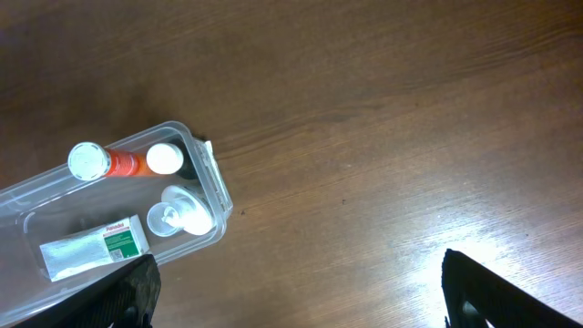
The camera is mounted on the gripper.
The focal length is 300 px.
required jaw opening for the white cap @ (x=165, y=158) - 3.4 cm
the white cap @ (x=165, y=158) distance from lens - 28.2 cm
